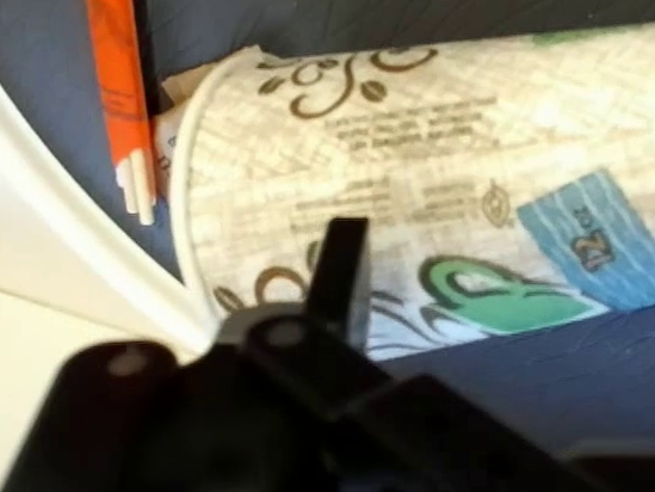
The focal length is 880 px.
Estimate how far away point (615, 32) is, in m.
0.188
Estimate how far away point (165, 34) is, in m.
0.274
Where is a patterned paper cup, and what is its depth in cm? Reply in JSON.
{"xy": [519, 151], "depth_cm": 17.6}
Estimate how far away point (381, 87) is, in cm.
19.3
